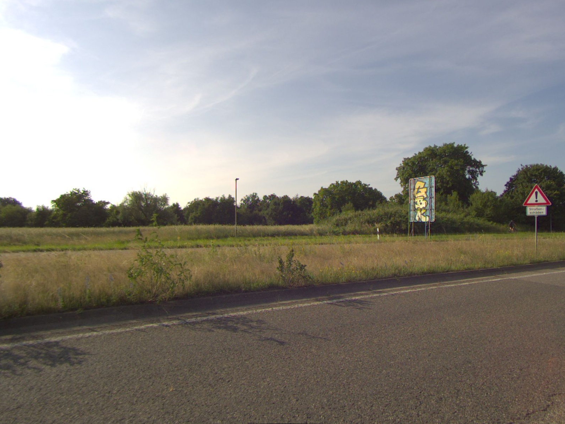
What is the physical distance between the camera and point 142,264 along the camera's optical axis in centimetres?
543

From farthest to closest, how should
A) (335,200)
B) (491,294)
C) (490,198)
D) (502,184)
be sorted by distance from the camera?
(335,200)
(502,184)
(490,198)
(491,294)

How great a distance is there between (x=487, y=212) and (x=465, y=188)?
1142 cm

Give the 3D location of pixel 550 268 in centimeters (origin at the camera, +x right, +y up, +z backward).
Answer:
(761, -152, -976)

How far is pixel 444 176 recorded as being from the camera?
62.4 metres

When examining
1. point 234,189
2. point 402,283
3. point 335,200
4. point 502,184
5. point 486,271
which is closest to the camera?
point 402,283

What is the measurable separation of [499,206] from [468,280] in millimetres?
56623

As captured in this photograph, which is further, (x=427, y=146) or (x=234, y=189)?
(x=427, y=146)

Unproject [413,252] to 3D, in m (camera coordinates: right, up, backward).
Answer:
(3.72, -1.11, -9.83)

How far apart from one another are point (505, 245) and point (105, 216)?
3111 inches

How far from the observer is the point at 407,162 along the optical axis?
69.6 meters

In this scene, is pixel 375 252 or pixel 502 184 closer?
pixel 375 252

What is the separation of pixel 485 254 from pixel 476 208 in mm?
51205

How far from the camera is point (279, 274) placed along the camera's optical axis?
6.66 m

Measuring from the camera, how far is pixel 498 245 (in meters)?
11.4

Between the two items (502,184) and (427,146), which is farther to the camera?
(427,146)

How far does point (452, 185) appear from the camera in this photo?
62.3 metres

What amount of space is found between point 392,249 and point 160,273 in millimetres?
6491

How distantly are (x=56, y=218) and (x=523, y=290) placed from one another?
82655 mm

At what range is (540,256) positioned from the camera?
1117 cm

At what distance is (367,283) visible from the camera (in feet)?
23.1

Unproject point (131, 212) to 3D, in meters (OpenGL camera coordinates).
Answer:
(-30.83, -0.14, -71.34)

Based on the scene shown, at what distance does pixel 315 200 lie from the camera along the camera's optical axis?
257 ft
